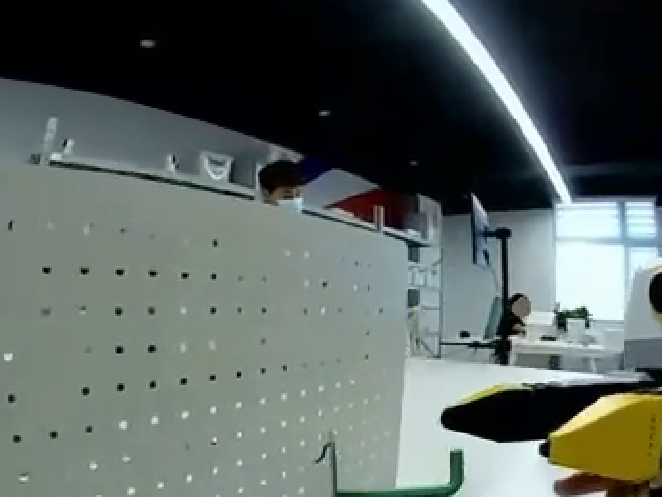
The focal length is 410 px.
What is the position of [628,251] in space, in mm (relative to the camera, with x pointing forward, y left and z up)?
(4685, -4211, 183)

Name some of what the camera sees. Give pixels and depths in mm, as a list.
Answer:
- white perforated panel (68, 417): 200 mm

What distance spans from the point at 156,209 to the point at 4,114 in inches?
109.29

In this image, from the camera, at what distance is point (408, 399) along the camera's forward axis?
1167mm

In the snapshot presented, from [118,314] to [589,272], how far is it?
238.78 inches

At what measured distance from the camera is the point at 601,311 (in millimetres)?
4754

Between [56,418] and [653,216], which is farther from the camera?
[653,216]

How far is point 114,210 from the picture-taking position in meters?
0.243

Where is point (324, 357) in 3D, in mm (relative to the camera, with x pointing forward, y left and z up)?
(391, 7, -107)

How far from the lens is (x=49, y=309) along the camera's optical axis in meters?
0.202

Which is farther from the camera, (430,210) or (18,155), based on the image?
(430,210)

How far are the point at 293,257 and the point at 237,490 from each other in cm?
21.2

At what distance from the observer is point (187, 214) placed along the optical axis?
0.287 meters

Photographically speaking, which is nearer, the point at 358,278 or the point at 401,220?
the point at 358,278

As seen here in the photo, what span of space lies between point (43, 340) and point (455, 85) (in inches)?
132.58

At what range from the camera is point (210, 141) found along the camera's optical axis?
10.571 ft

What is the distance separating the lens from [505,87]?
2.586 metres

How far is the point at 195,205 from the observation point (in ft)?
0.962
